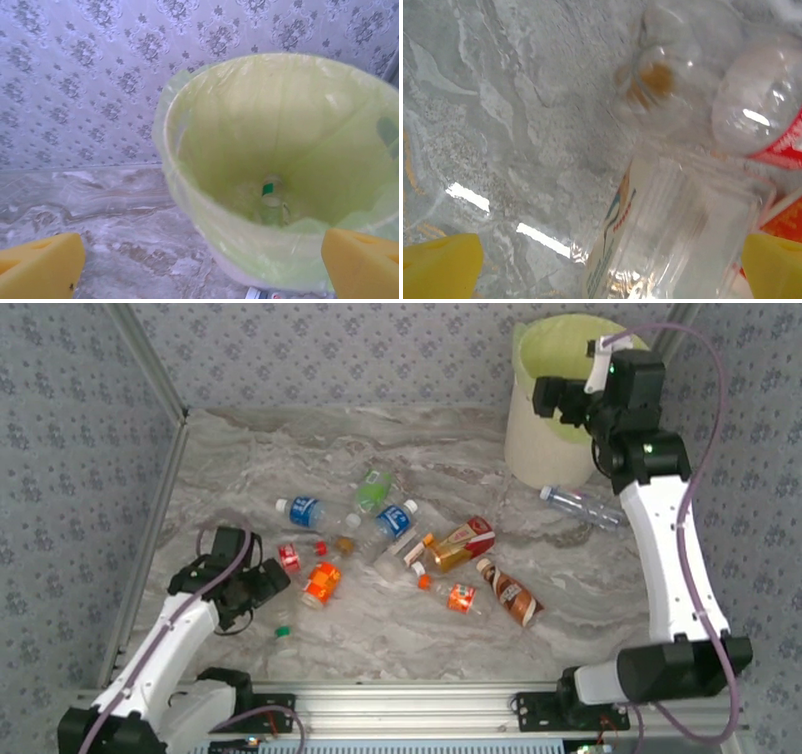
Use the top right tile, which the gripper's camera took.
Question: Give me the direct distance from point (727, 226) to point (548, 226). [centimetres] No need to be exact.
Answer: about 12 cm

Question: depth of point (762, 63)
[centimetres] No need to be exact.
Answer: about 10 cm

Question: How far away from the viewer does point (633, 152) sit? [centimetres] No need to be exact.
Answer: about 16 cm

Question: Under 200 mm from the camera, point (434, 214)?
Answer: yes

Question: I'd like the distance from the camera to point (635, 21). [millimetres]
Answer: about 145 mm

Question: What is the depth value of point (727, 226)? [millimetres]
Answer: about 173 mm

